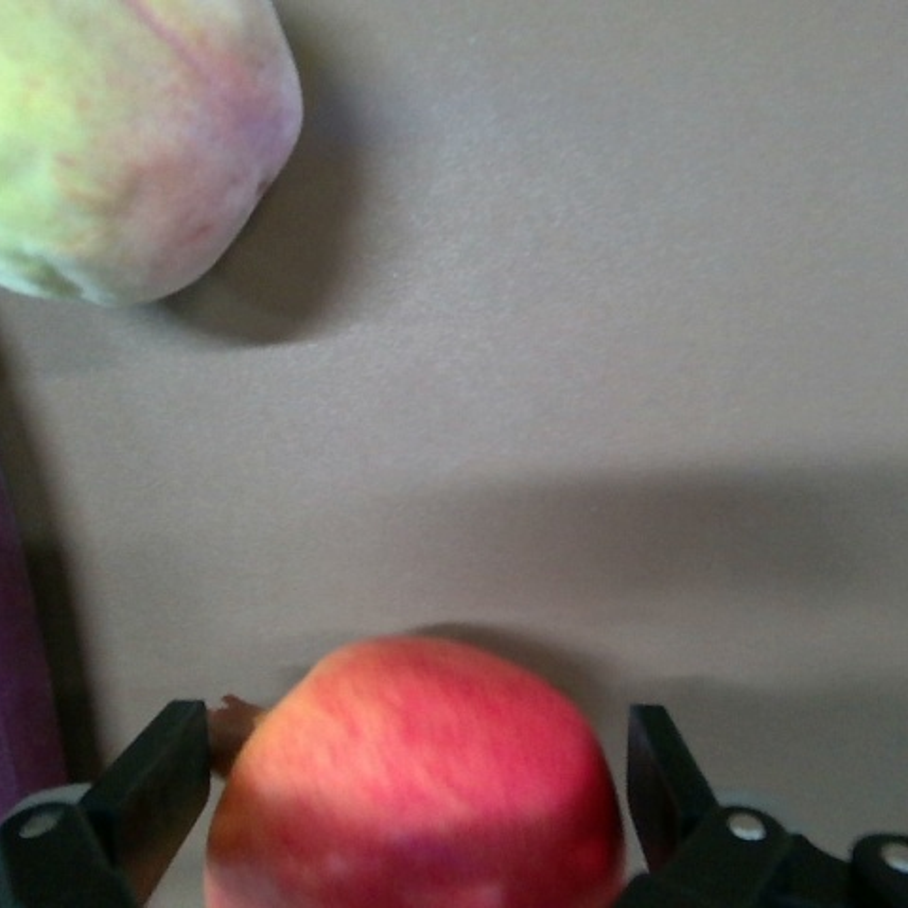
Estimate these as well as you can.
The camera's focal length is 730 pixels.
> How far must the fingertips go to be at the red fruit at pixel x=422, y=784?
Distance is 48 mm.
